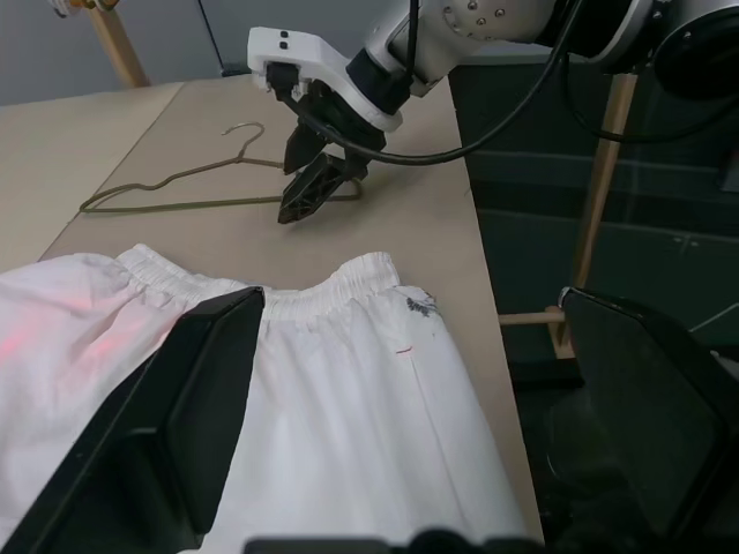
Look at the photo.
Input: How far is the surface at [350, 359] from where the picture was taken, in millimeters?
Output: Approximately 268 millimeters.
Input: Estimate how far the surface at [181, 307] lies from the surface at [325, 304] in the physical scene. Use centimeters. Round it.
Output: Approximately 11 centimeters.
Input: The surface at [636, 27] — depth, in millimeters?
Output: Approximately 266 millimeters.
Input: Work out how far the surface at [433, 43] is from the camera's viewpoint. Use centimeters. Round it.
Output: Approximately 30 centimeters.
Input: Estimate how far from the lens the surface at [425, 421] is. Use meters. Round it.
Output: Approximately 0.23 meters.
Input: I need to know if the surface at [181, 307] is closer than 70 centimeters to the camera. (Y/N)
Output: Y.
